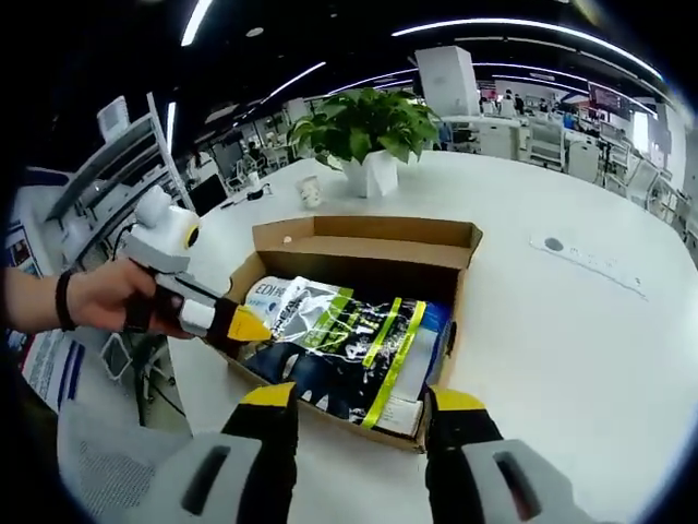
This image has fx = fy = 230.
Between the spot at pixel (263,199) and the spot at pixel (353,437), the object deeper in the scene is the spot at pixel (263,199).
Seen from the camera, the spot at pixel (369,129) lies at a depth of 17.5 inches.
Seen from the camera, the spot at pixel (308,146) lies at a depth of 19.9 inches.
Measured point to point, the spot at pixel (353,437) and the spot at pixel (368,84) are 273.4 inches apart.
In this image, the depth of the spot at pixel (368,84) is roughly 177.7 inches.
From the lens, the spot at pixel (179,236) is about 6.5 inches away.
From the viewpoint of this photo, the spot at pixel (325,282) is 11.4 inches away.
